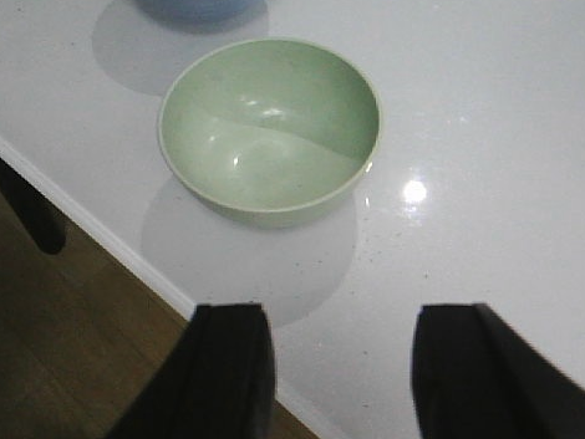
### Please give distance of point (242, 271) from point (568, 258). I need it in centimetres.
That's roughly 20.4 centimetres.

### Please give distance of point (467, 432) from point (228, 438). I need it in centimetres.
That's roughly 3.1 centimetres.

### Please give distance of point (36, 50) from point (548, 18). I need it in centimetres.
That's roughly 40.6 centimetres.

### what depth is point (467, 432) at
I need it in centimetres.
That's 8.2 centimetres.

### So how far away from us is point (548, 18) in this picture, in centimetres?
Roughly 48.9 centimetres.

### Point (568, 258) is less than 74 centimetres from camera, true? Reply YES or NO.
YES

